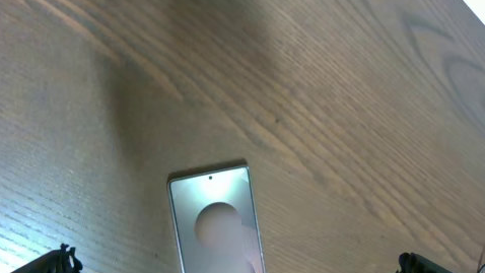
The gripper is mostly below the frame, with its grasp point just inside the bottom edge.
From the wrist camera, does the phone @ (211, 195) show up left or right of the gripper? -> Left
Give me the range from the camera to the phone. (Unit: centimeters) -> ~29.9 centimeters
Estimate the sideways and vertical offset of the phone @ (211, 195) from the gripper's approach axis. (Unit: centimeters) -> Left by 2.9 centimeters, then down by 9.3 centimeters
